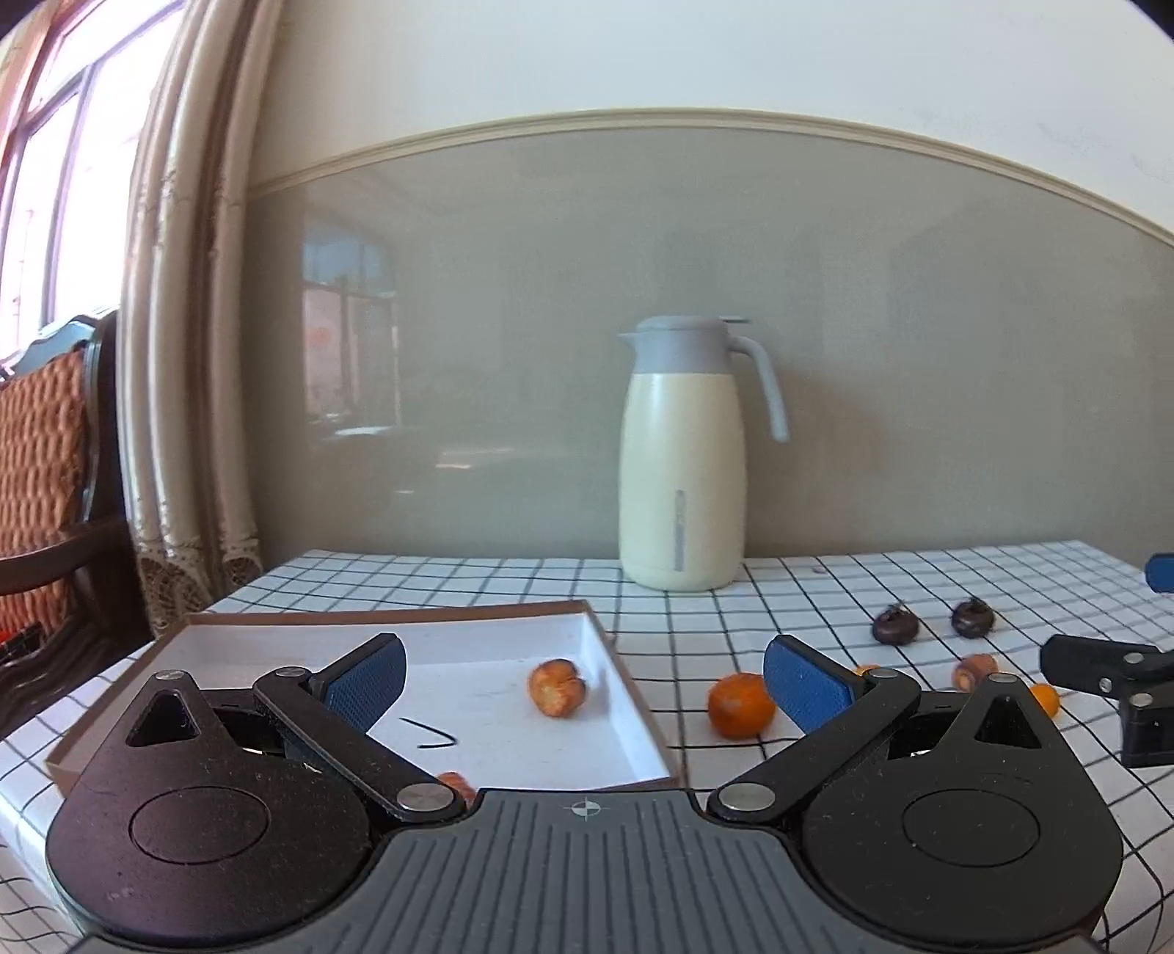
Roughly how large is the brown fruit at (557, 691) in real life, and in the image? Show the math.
Physical size ≈ 3.8 cm
Edge pixels: (542, 663), (571, 716)
Size in the image = √((571 - 542)² + (716 - 663)²) = 60 px
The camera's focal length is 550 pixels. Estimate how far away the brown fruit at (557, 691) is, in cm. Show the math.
Distance = focal length · physical size / size in the image = 550 · 3.8 / 60 = 34.8 cm
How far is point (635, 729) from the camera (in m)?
0.274
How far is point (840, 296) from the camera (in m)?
0.593
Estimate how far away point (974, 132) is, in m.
0.520
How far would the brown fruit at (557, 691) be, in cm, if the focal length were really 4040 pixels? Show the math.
Distance = focal length · physical size / size in the image = 4040 · 3.8 / 60 = 255.9 cm
